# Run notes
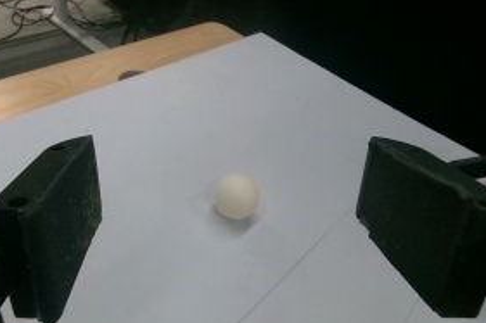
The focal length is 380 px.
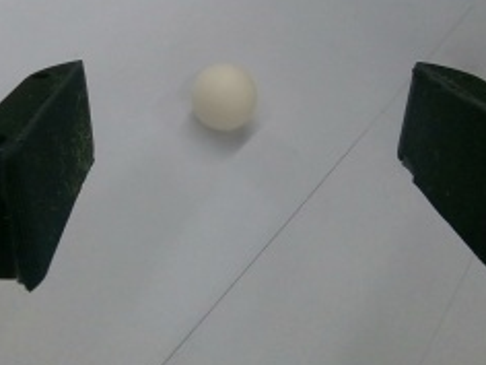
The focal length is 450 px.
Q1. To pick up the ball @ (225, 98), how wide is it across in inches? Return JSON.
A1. {"answer_in": 1.5}

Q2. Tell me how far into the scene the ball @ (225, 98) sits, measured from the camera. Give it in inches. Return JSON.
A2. {"answer_in": 10.1}

